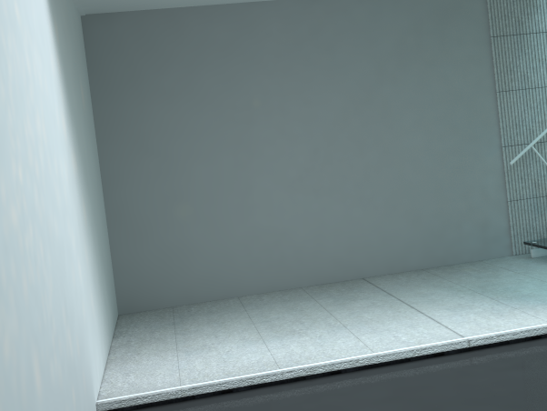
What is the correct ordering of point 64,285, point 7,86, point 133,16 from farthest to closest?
point 133,16, point 64,285, point 7,86

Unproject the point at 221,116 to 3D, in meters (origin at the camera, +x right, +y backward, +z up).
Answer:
(-0.35, -5.52, 0.61)

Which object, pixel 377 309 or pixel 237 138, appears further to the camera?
pixel 237 138

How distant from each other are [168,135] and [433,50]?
1.98 metres

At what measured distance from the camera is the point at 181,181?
18.1ft

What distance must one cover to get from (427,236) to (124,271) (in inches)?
84.2

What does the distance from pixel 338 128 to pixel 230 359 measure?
7.28 feet

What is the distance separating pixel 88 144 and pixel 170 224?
38.3 inches

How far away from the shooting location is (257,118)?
5.55m

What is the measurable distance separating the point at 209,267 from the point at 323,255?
795 mm

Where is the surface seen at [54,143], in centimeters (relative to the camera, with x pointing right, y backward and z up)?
(-84, -316, 24)

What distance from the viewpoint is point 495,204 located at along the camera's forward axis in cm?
583

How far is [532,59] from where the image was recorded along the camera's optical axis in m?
5.80

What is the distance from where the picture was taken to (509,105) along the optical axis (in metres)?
5.79

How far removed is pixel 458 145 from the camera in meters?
5.77

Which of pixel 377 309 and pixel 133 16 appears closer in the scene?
pixel 377 309

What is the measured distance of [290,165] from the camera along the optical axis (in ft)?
18.4

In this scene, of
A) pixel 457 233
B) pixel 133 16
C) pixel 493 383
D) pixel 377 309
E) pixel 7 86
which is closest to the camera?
pixel 7 86

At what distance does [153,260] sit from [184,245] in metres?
0.23

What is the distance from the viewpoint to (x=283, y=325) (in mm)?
4532

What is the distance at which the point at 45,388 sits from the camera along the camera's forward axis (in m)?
2.32

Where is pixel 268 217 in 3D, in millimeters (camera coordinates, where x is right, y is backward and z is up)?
(-33, -5604, -84)
